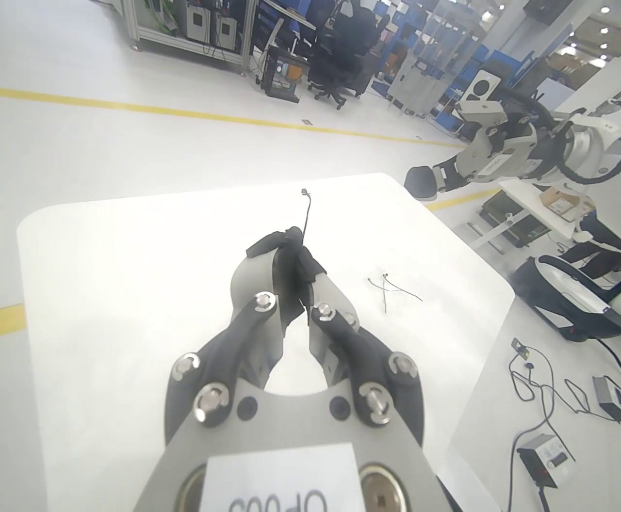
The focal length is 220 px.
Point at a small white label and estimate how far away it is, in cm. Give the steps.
Location: (313, 479)
Edge pixels: (205, 477), (358, 477)
Apparent span = 358 − 205 = 153 px
True span ≈ 3.4 cm
Depth = focal length × true span / apparent span = 220 × 3.4 / 153 = 4.9 cm
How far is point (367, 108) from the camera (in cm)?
401.9
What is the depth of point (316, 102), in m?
3.209
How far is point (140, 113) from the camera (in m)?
1.631
